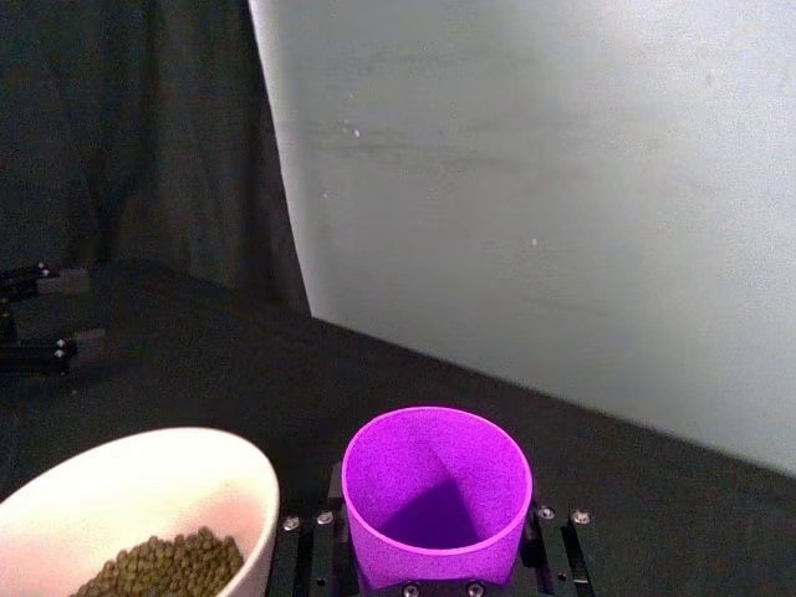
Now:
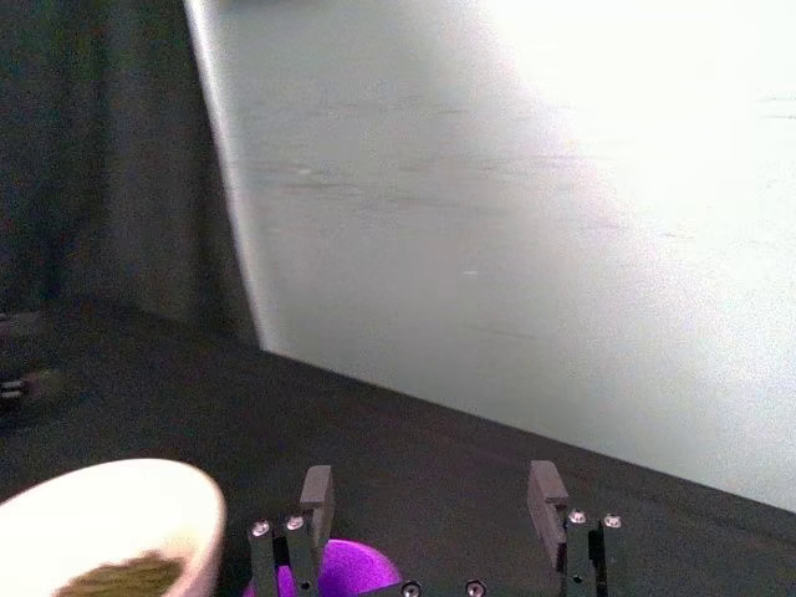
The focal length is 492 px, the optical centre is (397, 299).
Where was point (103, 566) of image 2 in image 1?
[153, 540]
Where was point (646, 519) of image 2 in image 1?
[761, 526]
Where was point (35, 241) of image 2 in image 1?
[88, 203]
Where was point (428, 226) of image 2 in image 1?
[489, 191]
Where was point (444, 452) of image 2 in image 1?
[515, 434]
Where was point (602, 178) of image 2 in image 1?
[695, 135]
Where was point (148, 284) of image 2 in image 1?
[197, 248]
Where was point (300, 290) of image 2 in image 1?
[349, 258]
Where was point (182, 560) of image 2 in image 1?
[234, 539]
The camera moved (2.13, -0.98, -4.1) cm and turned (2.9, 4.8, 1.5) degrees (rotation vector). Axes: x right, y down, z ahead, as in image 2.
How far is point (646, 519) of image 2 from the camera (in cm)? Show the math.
In image 1: (761, 526)
Lens distortion: small
Without the rotation = (761, 526) rotated by (-2.9, -4.8, -1.5) degrees = (714, 534)
Shift in x = 714 − 646 = 68 px
Pixels from centre = 714 − 397 = 317 px
Depth = (focal length × move right − pixels from centre × move ahead) / shift = (492 × 2.13 − 317 × (-4.1)) / 68 = (1047.96 − (-1299.7)) / 68 = 2347.66 / 68 = 34.5 cm
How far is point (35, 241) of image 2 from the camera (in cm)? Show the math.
In image 1: (88, 203)
Lens distortion: small
Without the rotation = (88, 203) rotated by (-2.9, -4.8, -1.5) degrees = (28, 233)
Shift in y = 233 − 241 = -8 px, too small to triangulate
Depth ≈ 77.3 cm
